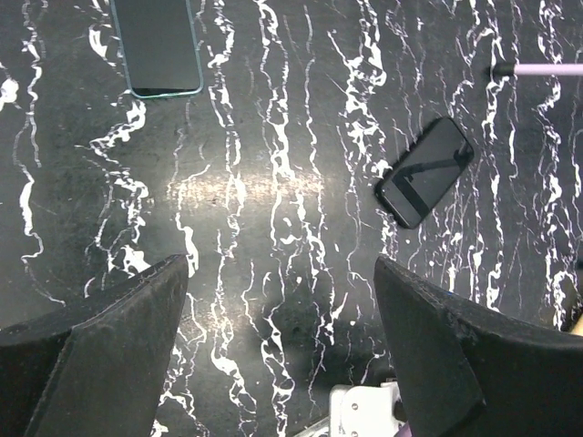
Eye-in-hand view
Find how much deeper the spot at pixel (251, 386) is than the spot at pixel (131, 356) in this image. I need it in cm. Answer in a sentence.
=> From the camera, the spot at pixel (251, 386) is more distant than the spot at pixel (131, 356) by 29.8 cm.
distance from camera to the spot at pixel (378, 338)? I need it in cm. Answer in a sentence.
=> The depth of the spot at pixel (378, 338) is 44.7 cm.
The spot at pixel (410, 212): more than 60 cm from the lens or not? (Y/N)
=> N
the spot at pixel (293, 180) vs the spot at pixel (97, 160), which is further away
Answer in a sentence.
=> Of the spot at pixel (293, 180) and the spot at pixel (97, 160), the one sitting further away is the spot at pixel (293, 180).
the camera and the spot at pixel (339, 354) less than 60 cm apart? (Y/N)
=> Y
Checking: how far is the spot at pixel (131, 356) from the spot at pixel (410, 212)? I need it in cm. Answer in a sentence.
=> Going straight from the spot at pixel (131, 356) to the spot at pixel (410, 212) covers 40.7 cm.
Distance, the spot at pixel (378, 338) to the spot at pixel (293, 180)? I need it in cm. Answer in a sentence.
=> Measured in 3D, the distance from the spot at pixel (378, 338) to the spot at pixel (293, 180) is 22.5 cm.
